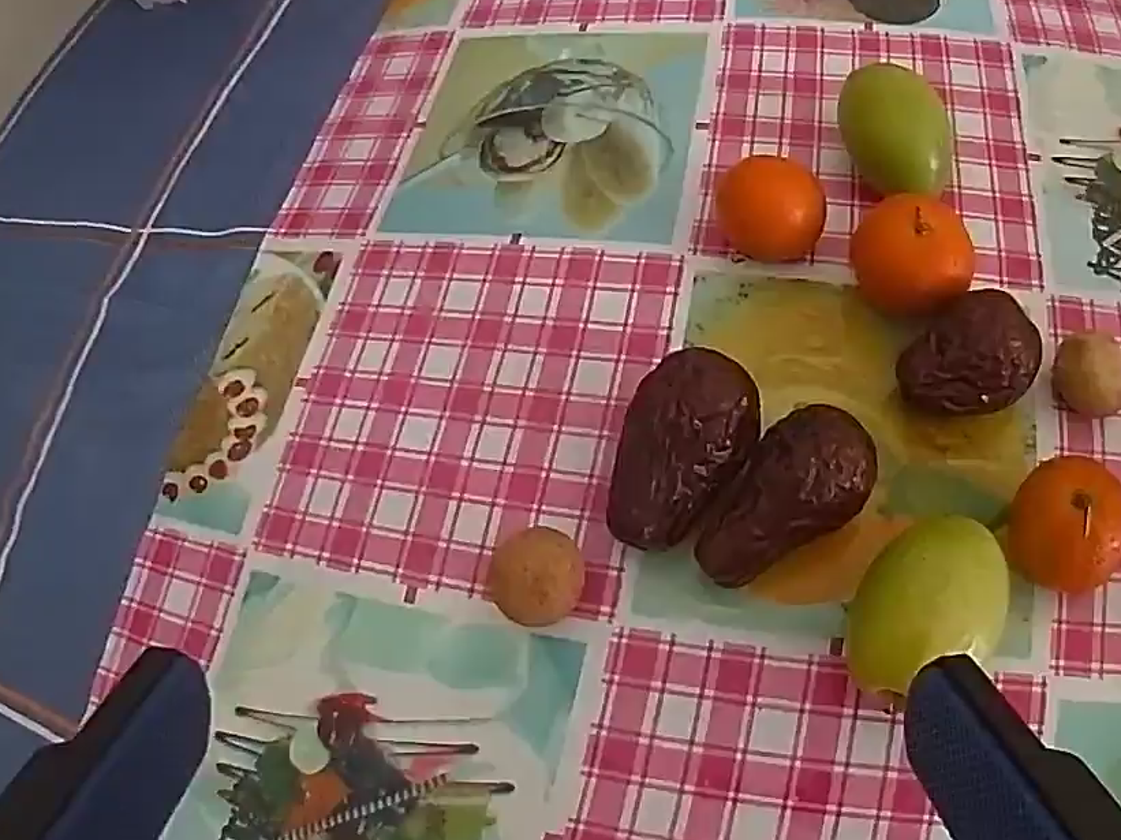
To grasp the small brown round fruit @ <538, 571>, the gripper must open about 1.0 in.
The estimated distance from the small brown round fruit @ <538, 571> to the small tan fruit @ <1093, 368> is 6.6 in.
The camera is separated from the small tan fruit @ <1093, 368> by 8.1 in.
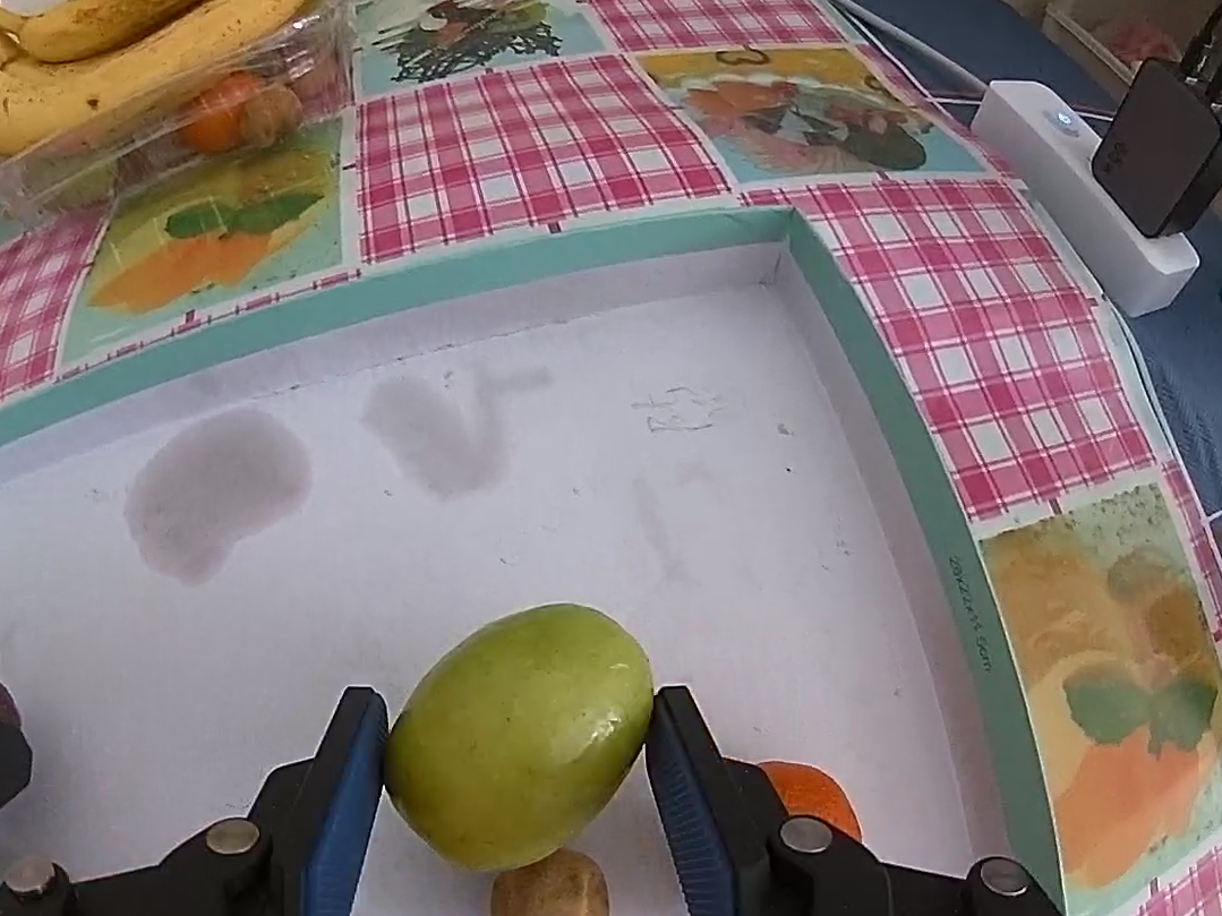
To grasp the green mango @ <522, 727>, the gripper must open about 1.9 in.
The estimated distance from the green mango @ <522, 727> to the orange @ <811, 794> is 2.3 in.
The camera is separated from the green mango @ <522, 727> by 4.1 in.
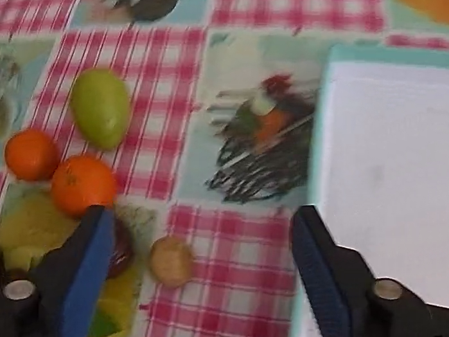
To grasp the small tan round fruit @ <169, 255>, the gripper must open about 0.8 in.
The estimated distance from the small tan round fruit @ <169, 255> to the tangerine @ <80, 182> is 2.5 in.
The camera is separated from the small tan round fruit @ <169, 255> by 7.3 in.
